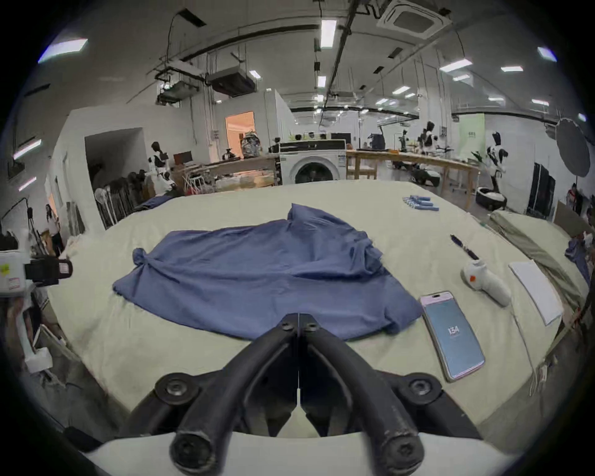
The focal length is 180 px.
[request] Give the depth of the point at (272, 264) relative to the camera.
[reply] 0.370 meters
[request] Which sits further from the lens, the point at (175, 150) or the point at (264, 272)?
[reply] the point at (175, 150)
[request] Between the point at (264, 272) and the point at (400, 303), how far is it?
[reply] 0.252 meters
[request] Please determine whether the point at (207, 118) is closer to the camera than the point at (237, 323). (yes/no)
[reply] no
